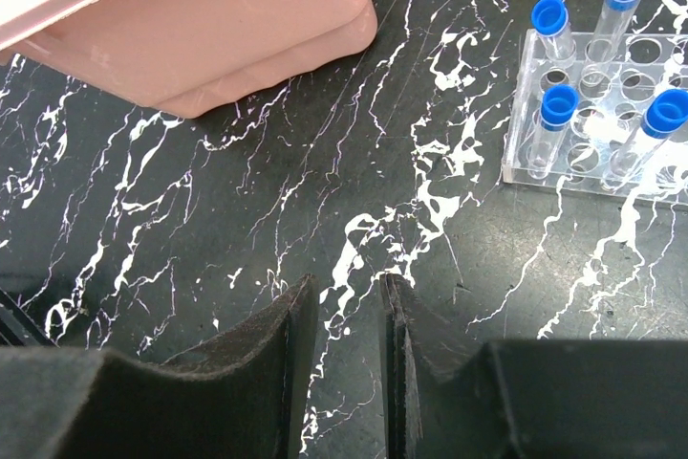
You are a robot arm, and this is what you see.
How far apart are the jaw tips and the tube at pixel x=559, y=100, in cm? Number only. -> 10.7
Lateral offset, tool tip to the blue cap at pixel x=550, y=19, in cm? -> right 8.3
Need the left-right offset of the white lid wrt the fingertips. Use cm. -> left 14.8
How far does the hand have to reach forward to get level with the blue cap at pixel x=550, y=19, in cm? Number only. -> 8.9
